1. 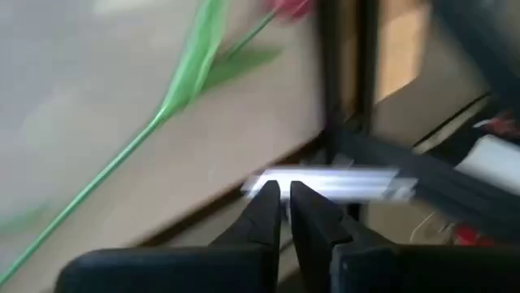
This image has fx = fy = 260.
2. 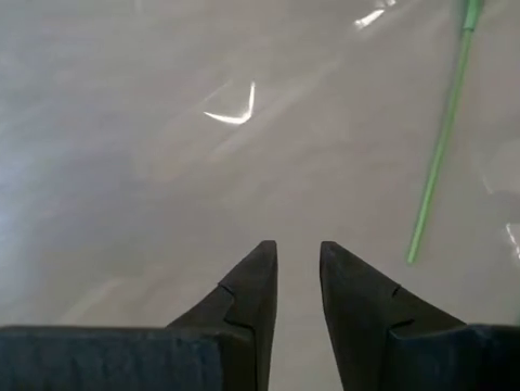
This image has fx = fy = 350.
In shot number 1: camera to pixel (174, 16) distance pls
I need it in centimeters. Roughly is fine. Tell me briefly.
17 centimeters.
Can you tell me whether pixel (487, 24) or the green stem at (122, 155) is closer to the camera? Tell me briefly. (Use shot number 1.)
It looks like pixel (487, 24) is nearer.
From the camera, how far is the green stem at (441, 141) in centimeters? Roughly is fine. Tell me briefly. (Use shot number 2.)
It's roughly 24 centimeters from the lens.
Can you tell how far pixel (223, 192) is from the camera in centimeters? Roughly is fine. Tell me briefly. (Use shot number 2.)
Close to 18 centimeters.
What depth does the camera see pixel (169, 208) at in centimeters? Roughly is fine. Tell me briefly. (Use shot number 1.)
About 23 centimeters from the camera.
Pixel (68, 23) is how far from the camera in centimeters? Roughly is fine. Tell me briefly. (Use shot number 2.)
15 centimeters or so.
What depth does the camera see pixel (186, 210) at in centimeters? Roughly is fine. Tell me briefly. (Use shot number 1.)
24 centimeters, roughly.
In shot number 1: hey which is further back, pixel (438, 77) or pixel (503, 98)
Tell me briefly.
Pixel (438, 77) is the farther one.
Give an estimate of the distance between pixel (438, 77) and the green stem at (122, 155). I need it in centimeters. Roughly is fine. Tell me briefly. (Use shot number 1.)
About 269 centimeters.
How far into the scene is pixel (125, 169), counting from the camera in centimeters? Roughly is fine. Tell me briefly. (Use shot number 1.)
Close to 19 centimeters.
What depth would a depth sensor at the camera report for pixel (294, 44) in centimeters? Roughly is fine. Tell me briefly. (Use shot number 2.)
I'd say 19 centimeters.
